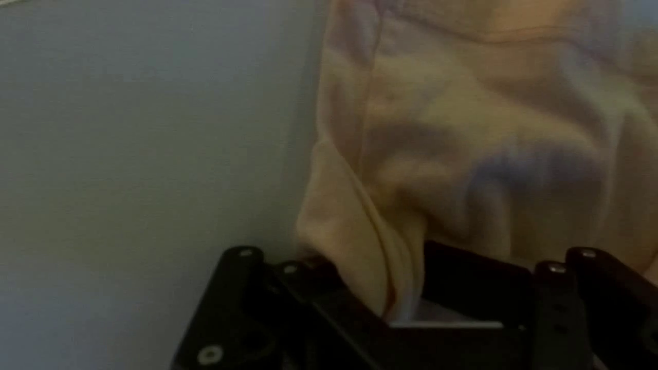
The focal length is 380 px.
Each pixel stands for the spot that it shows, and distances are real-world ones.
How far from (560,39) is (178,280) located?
0.171 metres

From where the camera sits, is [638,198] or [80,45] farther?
[638,198]

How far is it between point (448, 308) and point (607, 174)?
8.0 centimetres

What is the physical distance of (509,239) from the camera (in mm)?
145

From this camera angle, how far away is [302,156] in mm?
142

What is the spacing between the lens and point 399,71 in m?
0.138

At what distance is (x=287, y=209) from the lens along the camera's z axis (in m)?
0.143

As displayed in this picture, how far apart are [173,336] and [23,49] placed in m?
0.111

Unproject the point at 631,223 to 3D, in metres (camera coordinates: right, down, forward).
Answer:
(0.122, 0.015, 0.153)

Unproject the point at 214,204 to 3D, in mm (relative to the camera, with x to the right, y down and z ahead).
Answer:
(-43, 6, 139)

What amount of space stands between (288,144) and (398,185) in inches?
1.72

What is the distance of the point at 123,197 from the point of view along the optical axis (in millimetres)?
134

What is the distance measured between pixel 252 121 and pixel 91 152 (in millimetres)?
56

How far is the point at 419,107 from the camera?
0.137 meters

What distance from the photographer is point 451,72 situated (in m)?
0.142

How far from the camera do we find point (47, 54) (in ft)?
0.411

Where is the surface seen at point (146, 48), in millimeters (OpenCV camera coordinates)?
(-64, -48, 130)

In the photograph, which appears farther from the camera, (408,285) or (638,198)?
(638,198)

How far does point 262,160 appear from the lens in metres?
0.140

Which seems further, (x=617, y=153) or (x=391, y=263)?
(x=617, y=153)

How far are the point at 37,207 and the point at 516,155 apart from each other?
171 mm
